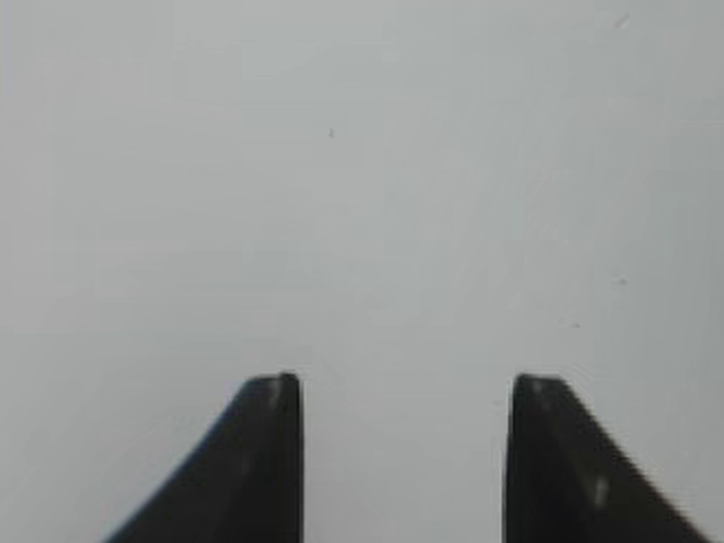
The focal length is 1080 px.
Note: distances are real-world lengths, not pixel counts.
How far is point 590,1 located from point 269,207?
19.9 centimetres

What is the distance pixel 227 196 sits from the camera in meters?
0.406

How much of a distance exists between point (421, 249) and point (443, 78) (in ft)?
0.318

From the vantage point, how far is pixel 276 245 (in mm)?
392

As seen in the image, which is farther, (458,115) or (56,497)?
(458,115)

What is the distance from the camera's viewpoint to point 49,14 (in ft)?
1.523

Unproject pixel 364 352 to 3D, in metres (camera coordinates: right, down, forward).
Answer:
(0.001, 0.027, 0.366)

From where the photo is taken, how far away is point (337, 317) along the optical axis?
374 millimetres

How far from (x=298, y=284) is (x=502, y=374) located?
0.078 m

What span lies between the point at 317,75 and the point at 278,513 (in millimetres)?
365

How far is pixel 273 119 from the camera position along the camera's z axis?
43.2cm

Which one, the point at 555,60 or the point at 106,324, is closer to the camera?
the point at 106,324

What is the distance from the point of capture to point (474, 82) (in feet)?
1.492

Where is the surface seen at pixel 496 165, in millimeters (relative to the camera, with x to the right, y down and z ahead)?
(53, -42, 425)

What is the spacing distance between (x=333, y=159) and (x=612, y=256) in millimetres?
113

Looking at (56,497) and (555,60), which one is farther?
(555,60)

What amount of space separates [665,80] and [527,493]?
39.1 cm

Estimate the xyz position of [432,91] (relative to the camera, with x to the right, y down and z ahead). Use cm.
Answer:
(3.0, -7.6, 45.0)

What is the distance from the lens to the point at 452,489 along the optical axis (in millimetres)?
338

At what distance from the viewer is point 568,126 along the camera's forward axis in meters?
0.442

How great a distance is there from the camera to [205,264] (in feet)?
1.262
